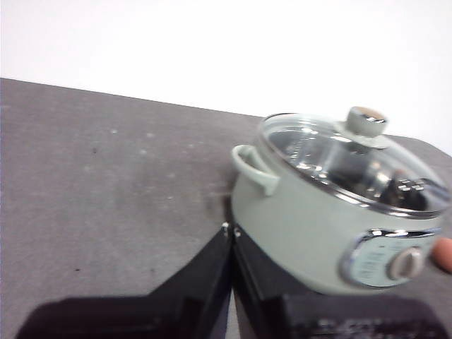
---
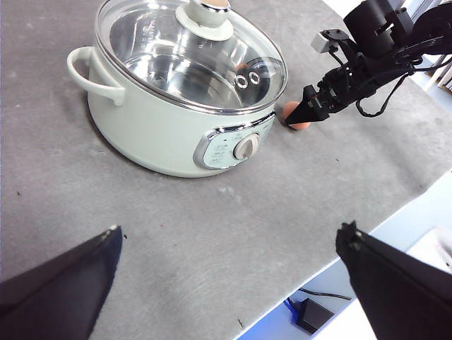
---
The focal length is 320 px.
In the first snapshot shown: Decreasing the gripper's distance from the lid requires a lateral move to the right.
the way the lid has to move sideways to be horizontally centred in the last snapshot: right.
